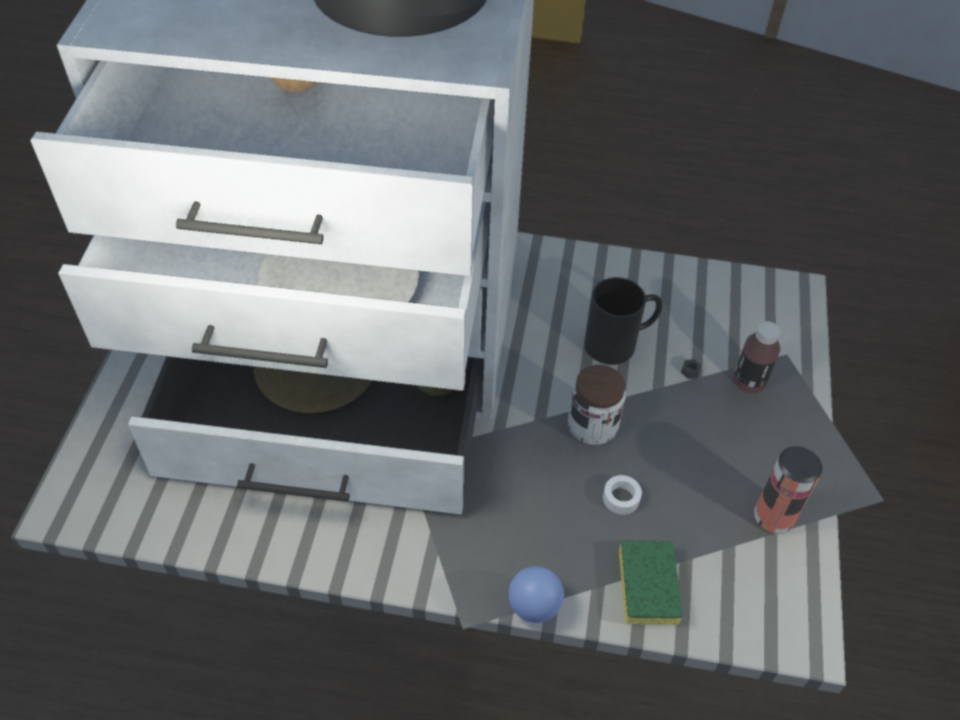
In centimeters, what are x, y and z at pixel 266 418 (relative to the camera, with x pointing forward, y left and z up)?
(138.8, 29.5, -8.1)

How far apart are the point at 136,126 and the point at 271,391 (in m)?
0.42

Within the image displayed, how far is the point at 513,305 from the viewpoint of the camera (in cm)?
154.8

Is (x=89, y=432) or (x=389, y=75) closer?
(x=389, y=75)

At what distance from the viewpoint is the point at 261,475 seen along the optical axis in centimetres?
129.0

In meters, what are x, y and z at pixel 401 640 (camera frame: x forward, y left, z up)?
(2.180, 0.170, -0.608)

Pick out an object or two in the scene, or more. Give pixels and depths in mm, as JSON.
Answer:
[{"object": "ball", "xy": [536, 594], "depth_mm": 1183}, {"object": "can", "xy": [787, 489], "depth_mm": 1228}]

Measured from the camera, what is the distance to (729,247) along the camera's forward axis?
116.01 inches

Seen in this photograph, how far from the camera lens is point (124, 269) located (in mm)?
1151

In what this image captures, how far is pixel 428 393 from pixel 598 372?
0.777 ft

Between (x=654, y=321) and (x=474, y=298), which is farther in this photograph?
(x=654, y=321)

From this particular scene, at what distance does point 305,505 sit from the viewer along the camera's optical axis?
52.08 inches

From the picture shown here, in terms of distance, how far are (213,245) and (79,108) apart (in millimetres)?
187

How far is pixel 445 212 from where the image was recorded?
0.94m

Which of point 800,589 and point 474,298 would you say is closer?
point 474,298

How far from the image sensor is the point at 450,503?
1284 millimetres

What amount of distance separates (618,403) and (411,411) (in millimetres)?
287

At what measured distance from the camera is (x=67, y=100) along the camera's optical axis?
3301 mm
